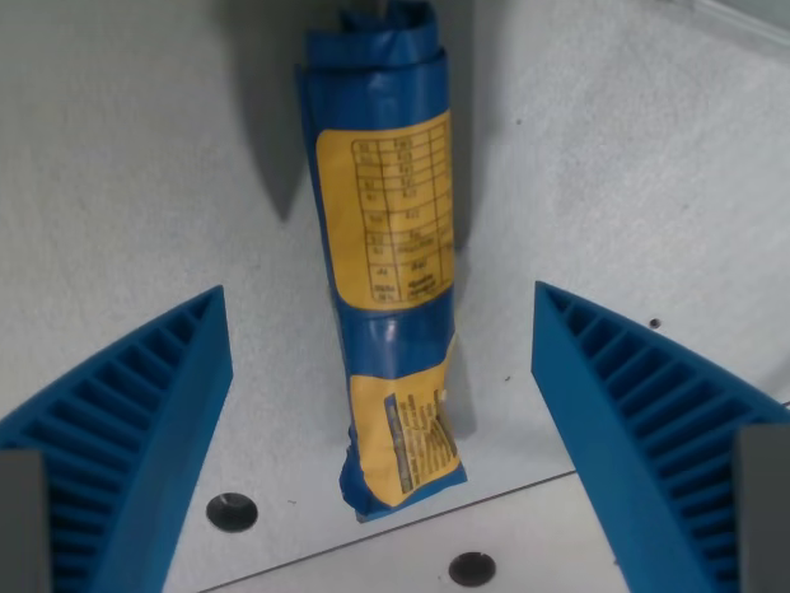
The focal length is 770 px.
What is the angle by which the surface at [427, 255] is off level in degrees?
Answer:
27
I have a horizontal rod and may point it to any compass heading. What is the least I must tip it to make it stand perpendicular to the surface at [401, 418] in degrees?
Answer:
87
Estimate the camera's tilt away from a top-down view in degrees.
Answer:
28
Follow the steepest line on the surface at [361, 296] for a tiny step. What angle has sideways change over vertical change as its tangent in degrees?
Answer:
57
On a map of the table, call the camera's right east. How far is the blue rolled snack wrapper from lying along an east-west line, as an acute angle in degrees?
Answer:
85
